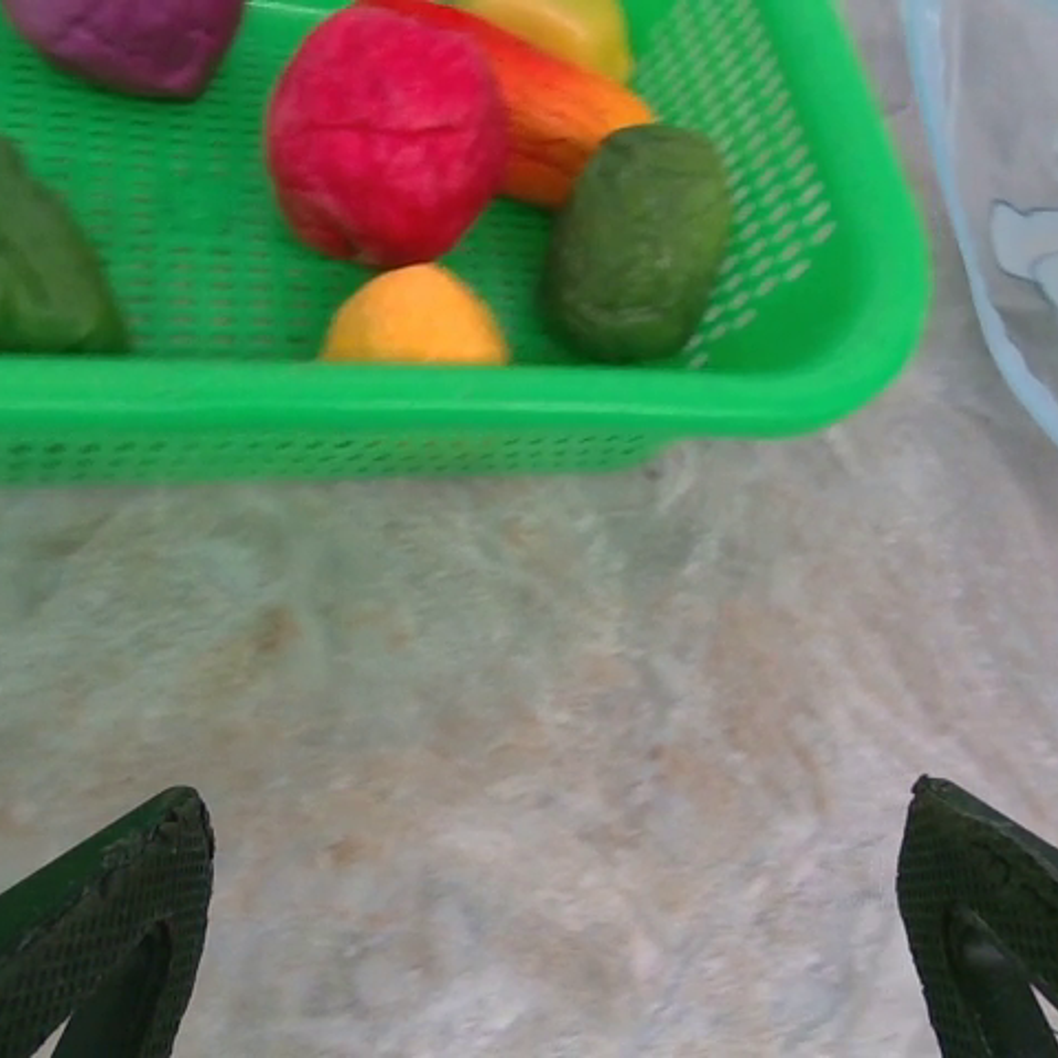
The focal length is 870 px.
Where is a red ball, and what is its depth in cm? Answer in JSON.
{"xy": [384, 120], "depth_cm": 23.7}
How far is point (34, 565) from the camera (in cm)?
22.9
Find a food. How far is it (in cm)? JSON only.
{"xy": [644, 221], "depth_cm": 25.1}
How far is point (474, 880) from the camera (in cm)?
22.8
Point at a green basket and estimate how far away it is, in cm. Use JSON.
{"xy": [810, 329], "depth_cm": 24.0}
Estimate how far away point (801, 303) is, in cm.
25.2
